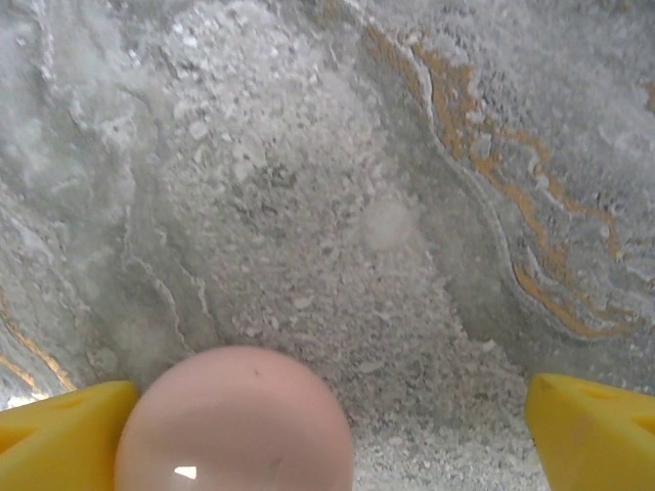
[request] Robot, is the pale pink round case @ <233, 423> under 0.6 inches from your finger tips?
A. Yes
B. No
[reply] B
